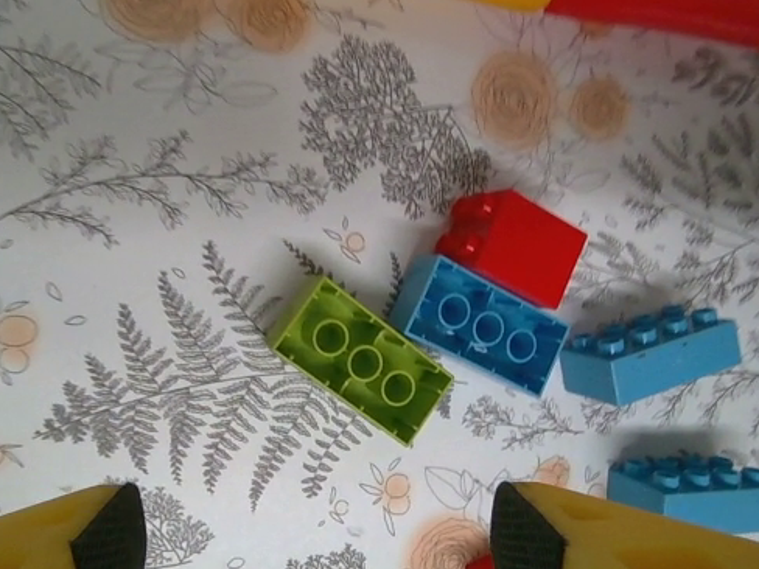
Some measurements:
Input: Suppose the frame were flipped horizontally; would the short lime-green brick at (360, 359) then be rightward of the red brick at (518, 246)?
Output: yes
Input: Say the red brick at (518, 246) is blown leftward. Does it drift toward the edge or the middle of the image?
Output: the middle
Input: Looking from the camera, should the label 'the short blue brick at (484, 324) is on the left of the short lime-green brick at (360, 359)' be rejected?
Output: yes
